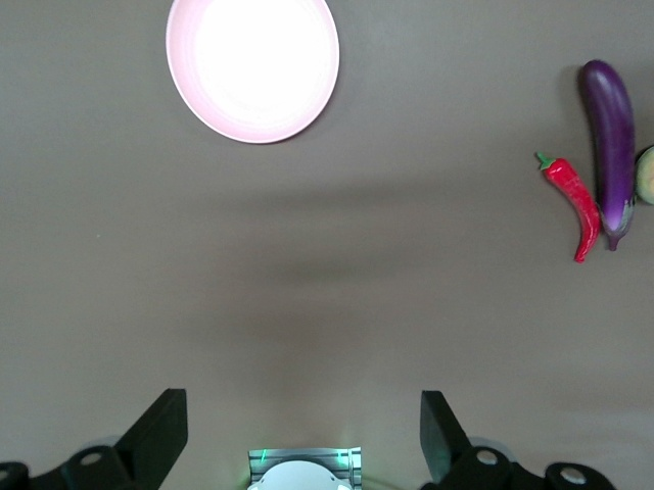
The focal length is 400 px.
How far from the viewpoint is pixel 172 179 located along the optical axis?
52.3 centimetres

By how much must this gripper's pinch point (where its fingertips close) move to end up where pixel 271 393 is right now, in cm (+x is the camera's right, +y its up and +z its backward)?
(-8.5, -17.2, -47.6)

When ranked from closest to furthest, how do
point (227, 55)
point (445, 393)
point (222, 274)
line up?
point (227, 55) → point (222, 274) → point (445, 393)

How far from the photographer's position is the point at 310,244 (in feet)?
1.814

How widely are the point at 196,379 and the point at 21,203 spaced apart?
1.163 feet

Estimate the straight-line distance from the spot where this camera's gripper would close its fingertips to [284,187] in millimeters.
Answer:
393

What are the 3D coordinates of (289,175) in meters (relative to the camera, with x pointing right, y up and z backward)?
(-0.053, 0.098, -0.521)

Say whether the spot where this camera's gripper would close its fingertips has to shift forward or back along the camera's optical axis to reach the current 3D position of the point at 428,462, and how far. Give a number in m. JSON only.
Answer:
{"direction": "back", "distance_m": 0.027}

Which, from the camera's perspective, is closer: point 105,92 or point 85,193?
point 105,92

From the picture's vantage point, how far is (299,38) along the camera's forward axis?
1.496ft

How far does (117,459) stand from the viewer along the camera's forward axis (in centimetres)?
10.3

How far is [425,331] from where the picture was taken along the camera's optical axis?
23.56 inches

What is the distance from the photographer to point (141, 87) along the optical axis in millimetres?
485

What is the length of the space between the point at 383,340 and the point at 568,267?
0.286 meters

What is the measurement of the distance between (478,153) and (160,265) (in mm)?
462

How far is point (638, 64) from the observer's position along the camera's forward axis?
0.474 meters

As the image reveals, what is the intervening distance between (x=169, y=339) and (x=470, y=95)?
0.548 m

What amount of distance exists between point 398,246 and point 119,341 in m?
0.450

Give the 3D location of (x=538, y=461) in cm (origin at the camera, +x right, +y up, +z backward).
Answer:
(36.3, -37.1, -68.4)

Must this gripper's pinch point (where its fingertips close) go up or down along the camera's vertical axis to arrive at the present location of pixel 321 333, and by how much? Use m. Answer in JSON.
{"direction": "down", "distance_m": 0.065}

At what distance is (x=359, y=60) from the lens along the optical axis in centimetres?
47.4

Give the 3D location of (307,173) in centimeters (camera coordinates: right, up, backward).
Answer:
(-3.0, 10.0, -52.0)

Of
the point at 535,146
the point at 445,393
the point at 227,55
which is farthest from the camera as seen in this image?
the point at 445,393

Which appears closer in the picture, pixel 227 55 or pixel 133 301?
pixel 227 55

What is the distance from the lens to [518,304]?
1.911 ft

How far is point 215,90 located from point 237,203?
0.144 metres

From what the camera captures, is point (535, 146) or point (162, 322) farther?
point (162, 322)
